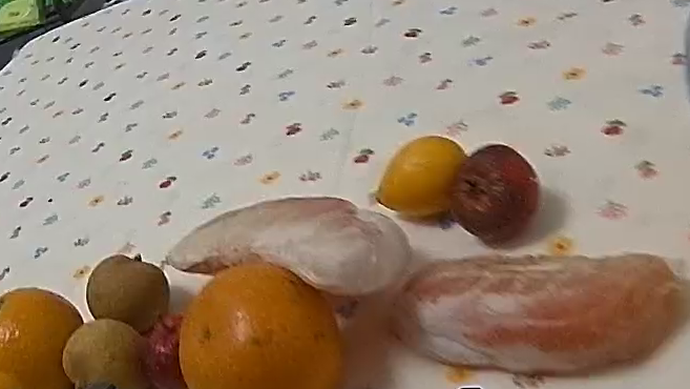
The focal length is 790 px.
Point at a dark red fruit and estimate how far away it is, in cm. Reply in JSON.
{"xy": [498, 193], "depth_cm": 21.0}
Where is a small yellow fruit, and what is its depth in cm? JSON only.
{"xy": [416, 184], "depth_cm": 23.1}
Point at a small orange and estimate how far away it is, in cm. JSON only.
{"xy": [258, 335], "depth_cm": 18.5}
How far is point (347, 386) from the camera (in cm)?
20.4
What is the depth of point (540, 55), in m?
0.28
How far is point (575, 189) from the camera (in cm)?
22.4
